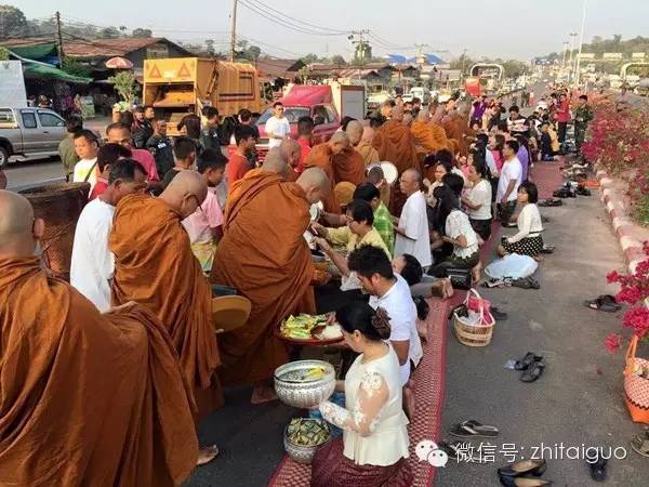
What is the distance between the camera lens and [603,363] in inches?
185

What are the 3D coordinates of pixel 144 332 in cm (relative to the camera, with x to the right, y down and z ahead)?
(-78, 39, 236)

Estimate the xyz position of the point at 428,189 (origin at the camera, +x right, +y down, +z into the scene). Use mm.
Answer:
(1466, -752, 7660)

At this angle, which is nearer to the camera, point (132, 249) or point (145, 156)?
point (132, 249)

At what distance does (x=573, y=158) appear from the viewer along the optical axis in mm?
16219

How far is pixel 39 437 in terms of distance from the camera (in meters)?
1.97

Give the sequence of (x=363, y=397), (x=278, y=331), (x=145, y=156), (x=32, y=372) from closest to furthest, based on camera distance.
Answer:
(x=32, y=372), (x=363, y=397), (x=278, y=331), (x=145, y=156)

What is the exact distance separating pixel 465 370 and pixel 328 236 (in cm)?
182

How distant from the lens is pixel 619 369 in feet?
15.0

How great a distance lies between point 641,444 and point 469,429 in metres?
1.08

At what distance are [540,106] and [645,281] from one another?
73.8ft

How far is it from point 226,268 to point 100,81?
3046 centimetres

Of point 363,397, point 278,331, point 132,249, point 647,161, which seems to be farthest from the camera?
point 647,161

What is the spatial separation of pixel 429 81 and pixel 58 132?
6095 cm

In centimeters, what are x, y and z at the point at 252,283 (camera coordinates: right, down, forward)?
(-52, 29, 394)

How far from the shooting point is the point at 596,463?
338cm

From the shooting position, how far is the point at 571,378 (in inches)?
176

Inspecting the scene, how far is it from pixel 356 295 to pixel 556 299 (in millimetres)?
2667

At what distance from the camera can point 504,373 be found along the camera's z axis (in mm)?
4555

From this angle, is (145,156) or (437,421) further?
(145,156)

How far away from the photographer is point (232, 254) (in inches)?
156

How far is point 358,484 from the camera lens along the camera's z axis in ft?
9.16
